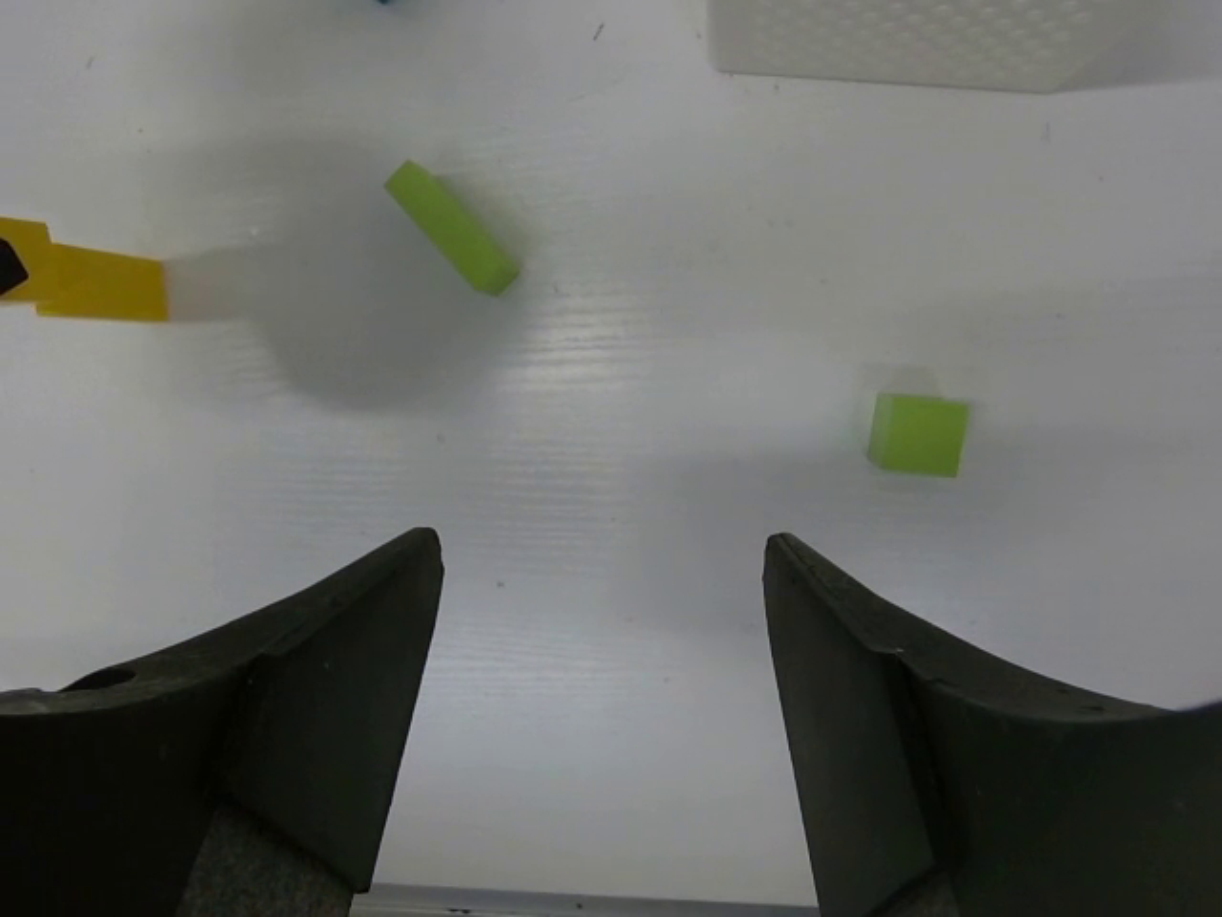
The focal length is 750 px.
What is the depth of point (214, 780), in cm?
6.9
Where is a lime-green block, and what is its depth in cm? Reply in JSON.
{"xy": [413, 186], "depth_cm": 25.9}
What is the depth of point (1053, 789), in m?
0.050
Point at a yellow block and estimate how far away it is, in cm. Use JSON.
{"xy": [104, 285], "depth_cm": 26.9}
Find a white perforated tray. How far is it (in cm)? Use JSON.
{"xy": [1024, 46], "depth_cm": 22.0}
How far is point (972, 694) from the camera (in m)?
0.071
